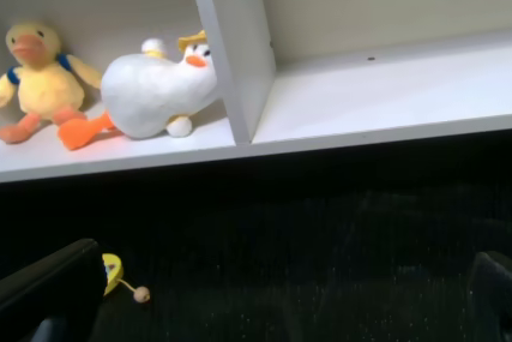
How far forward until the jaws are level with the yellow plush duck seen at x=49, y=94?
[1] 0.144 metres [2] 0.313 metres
2
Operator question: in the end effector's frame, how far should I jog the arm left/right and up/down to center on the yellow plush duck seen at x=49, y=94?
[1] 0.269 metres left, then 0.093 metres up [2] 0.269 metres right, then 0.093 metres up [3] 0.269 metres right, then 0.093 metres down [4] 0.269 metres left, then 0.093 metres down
4
